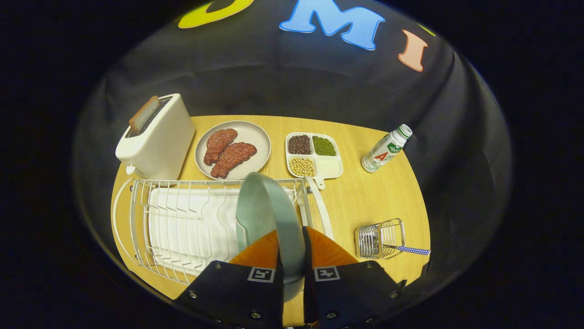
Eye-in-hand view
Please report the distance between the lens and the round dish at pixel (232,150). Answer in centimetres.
Somewhere near 35 cm.
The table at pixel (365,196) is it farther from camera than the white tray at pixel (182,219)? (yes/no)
yes
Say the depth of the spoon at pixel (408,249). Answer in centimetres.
That's 19 cm.
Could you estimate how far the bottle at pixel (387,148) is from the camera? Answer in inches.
It's 13 in away.
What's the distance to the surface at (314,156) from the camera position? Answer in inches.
Close to 15 in.
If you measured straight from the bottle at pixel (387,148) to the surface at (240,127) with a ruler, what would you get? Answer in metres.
It comes to 0.41 m.
